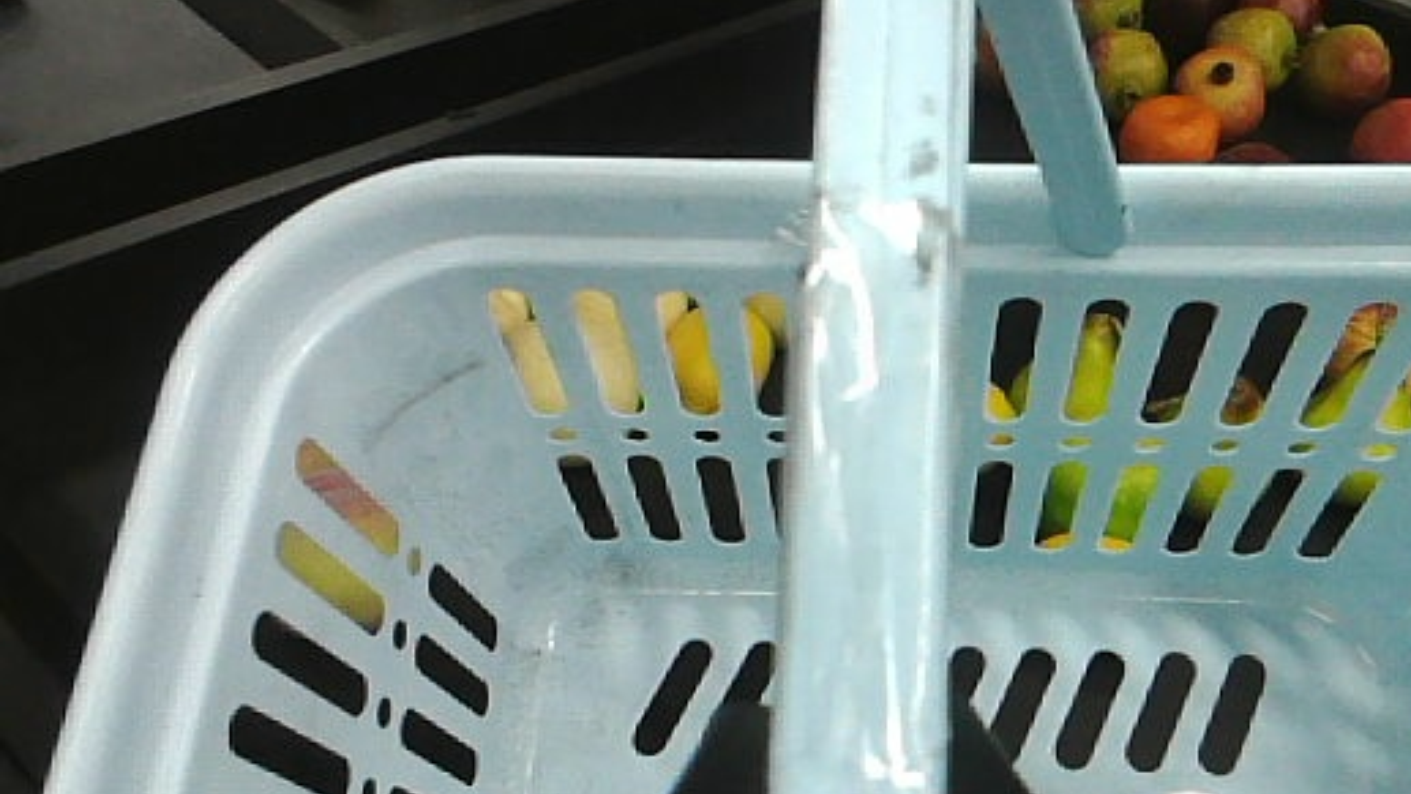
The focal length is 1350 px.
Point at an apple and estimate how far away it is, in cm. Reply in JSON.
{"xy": [1221, 75], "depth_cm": 103.0}
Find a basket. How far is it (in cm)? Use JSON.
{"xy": [1379, 716], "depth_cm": 32.6}
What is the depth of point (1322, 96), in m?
1.067
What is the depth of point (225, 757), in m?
0.225
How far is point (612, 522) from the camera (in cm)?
34.5
